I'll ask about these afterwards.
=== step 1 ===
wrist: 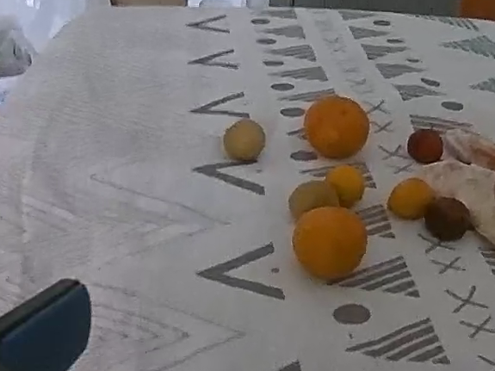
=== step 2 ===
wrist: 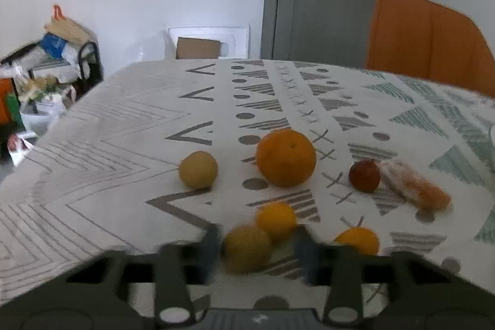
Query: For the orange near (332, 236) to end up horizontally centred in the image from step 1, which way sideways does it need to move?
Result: left
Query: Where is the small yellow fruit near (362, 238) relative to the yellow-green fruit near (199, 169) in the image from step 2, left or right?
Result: right
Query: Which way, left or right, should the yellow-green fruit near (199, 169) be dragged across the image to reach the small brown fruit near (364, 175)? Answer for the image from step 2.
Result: right
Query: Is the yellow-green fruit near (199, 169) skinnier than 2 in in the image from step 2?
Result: yes
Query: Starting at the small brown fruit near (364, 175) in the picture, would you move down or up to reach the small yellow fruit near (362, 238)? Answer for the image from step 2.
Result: down
